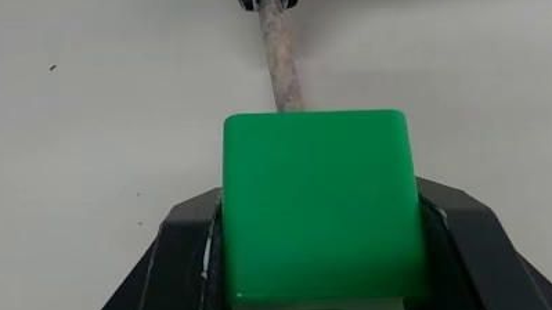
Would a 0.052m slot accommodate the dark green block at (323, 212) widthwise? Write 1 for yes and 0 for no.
1

